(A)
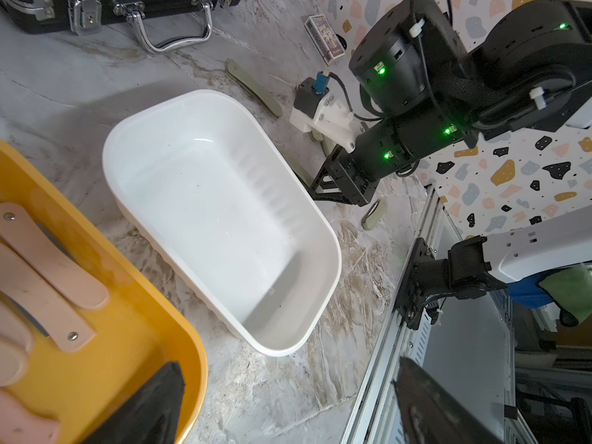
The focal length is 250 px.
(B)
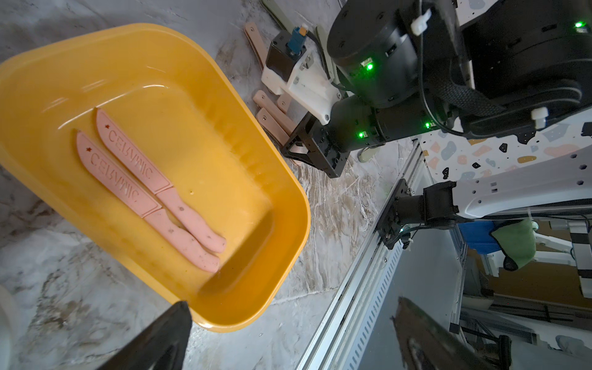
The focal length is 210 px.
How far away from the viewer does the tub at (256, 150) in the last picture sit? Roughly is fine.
25 centimetres
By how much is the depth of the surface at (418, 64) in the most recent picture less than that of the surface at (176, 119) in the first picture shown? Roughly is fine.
11 centimetres
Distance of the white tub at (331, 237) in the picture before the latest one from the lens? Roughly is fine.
31 centimetres
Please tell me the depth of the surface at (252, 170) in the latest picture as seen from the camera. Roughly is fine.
27 centimetres
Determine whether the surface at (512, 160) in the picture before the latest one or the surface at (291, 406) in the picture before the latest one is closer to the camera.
the surface at (291, 406) in the picture before the latest one
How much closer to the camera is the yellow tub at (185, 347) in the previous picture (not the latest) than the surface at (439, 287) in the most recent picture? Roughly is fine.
48 centimetres
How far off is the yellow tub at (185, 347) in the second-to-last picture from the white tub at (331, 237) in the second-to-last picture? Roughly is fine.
19 centimetres
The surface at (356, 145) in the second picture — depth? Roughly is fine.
23 centimetres
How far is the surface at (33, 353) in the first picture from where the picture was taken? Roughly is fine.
17 centimetres
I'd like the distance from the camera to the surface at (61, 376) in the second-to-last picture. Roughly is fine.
18 centimetres
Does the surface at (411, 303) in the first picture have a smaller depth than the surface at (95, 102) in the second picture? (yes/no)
no
